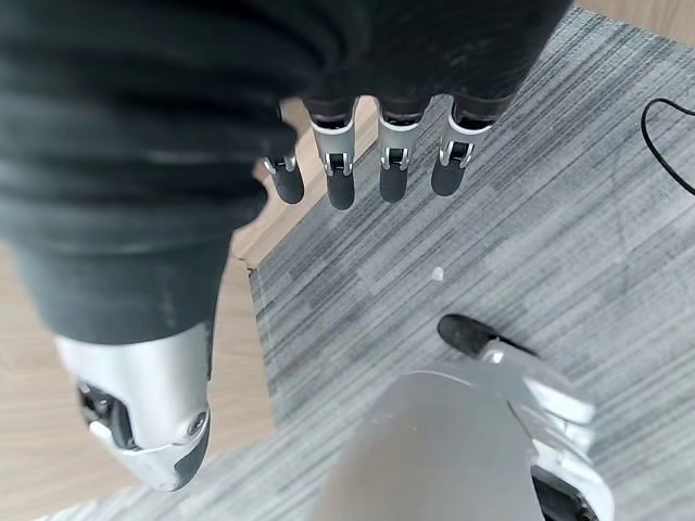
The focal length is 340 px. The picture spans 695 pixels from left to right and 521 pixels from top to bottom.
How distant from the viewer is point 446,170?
0.163m

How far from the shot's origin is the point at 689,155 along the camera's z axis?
0.514 m

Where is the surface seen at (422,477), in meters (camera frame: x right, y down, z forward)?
(0.052, 0.113, 0.193)

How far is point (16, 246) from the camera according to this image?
0.042 metres

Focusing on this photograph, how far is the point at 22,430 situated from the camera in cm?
38.3

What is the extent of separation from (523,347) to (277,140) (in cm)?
64.6

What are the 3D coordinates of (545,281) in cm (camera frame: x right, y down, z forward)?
(36.7, 0.8, 58.6)

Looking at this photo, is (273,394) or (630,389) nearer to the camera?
(630,389)

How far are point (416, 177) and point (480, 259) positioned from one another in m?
0.224

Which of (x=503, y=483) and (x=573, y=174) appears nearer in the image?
(x=503, y=483)

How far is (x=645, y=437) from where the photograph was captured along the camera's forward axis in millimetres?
494

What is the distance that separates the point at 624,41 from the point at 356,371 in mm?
769

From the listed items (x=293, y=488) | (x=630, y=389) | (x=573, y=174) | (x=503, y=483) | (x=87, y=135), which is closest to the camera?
(x=87, y=135)

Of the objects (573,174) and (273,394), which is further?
(273,394)

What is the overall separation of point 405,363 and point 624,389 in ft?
1.111

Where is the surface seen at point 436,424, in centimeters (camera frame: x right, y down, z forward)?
(7.2, 10.1, 23.4)

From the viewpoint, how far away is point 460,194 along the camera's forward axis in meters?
0.678

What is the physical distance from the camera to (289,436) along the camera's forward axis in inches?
30.74

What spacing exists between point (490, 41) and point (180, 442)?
93 millimetres

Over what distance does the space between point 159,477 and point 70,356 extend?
0.033m

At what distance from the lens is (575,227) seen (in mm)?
576

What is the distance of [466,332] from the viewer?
0.621 metres

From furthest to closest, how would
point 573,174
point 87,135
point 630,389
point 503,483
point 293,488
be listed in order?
point 293,488
point 573,174
point 630,389
point 503,483
point 87,135
